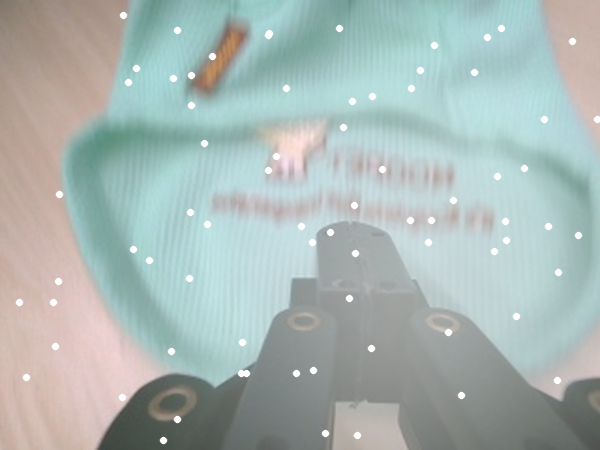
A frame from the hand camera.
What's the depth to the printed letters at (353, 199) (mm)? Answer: ~143 millimeters.
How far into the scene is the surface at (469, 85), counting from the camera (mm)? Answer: ~159 millimeters.
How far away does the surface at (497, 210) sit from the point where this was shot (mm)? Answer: ~134 millimeters.
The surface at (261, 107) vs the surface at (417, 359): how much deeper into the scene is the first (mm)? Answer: ~100 millimeters.
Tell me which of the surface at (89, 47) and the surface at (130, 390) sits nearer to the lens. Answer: The surface at (130, 390).
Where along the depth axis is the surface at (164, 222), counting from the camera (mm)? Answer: ~145 millimeters.
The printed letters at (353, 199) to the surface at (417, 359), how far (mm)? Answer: ~87 millimeters.
